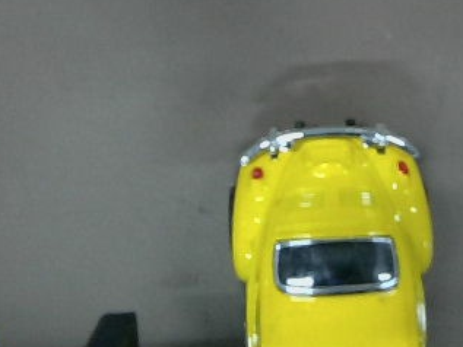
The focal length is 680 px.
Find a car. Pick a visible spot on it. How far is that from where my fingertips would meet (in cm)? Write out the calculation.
Where the fingertips would meet: pixel (326, 328), depth ≈ 16.0 cm
Car: pixel (336, 296), depth ≈ 13.9 cm
Forward = object depth - fingertip depth = 13.9 - 16.0 = -2.1 cm
Right of the fingertips ≈ 0.1 cm
Down from the fingertips ≈ -1.4 cm
Distance = √(forward² + right² + down²) = √((-2.1)² + 0.1² + (-1.4)²) = 2.5 cm
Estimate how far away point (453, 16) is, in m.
0.159
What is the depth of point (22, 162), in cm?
17.3
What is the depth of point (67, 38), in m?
0.162
